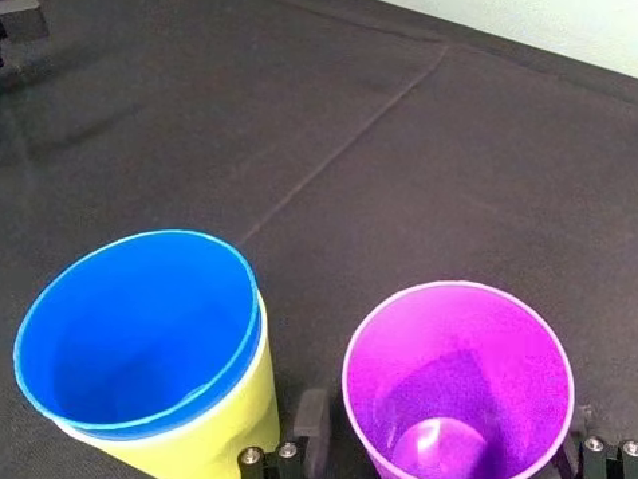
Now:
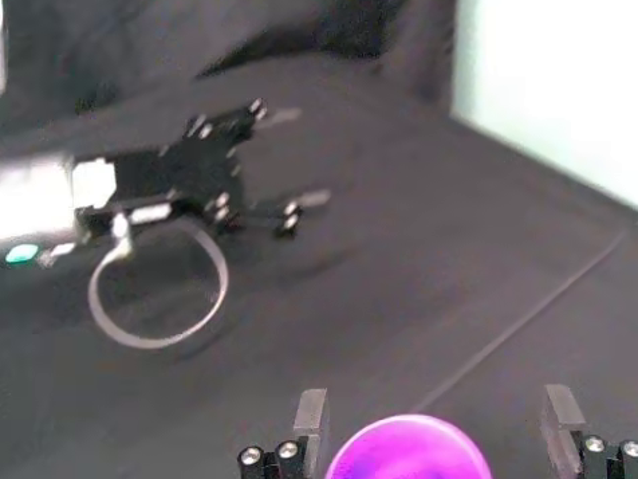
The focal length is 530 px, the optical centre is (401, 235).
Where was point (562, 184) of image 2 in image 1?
[379, 12]
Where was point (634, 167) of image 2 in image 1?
[466, 17]
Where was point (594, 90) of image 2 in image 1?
out of view
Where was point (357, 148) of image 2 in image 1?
[134, 3]
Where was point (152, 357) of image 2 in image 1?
out of view
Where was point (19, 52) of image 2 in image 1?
out of view
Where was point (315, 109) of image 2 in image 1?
out of view
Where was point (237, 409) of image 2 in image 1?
out of view
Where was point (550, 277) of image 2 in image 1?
[371, 98]
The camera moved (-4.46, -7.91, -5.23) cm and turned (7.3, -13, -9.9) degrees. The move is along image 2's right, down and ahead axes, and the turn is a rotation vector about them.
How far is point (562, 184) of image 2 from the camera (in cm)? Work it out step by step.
Same point in image 1: (379, 12)
Lens distortion: small
Without the rotation = (379, 12) rotated by (-7.3, 13, 9.9) degrees = (531, 93)
Disparity in y = 93 − 184 = -91 px
Pixels from centre = 93 − 235 = -142 px
Depth = (focal length × move down − pixels from centre × move ahead) / disparity = (530 × (-7.91) − (-142) × (-5.23)) / (-91) = (-4192.3 − 742.66) / (-91) = -4934.96 / (-91) = 54.2 cm
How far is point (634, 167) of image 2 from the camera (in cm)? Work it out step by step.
Same point in image 1: (466, 17)
Lens distortion: small
Without the rotation = (466, 17) rotated by (-7.3, 13, 9.9) degrees = (620, 106)
Disparity in y = 106 − 167 = -61 px
Pixels from centre = 106 − 235 = -129 px
Depth = (focal length × move down − pixels from centre × move ahead) / disparity = (530 × (-7.91) − (-129) × (-5.23)) / (-61) = (-4192.3 − 674.67) / (-61) = -4866.97 / (-61) = 79.8 cm
